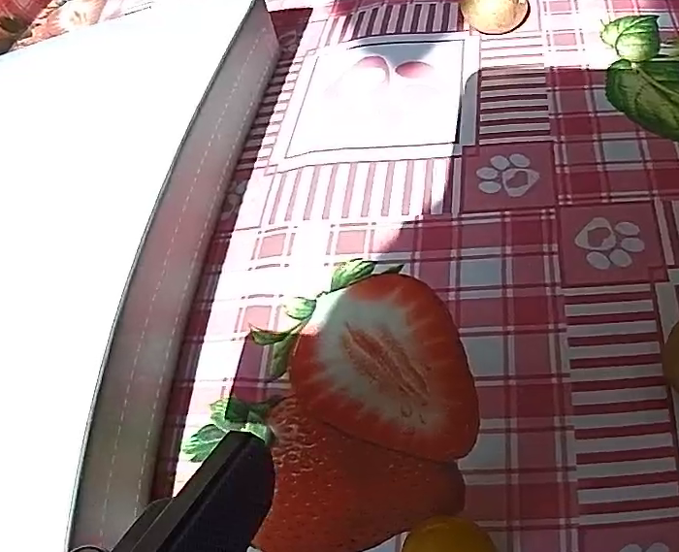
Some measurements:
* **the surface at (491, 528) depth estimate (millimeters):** 127
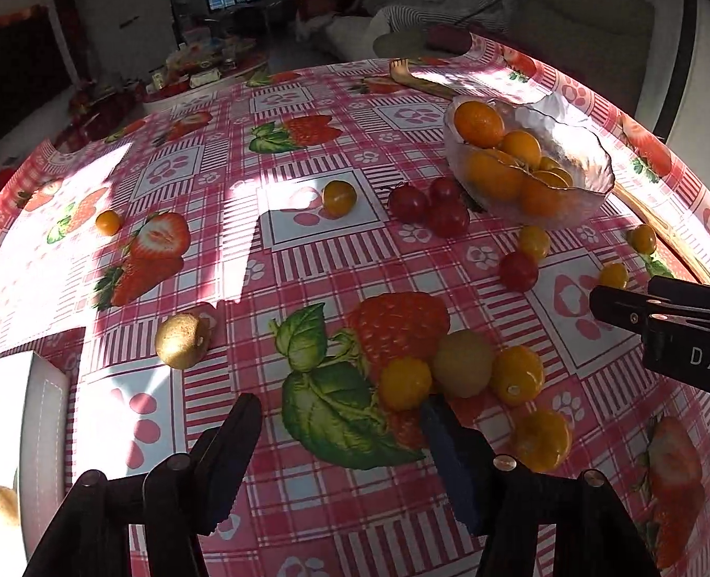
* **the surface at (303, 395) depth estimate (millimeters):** 127
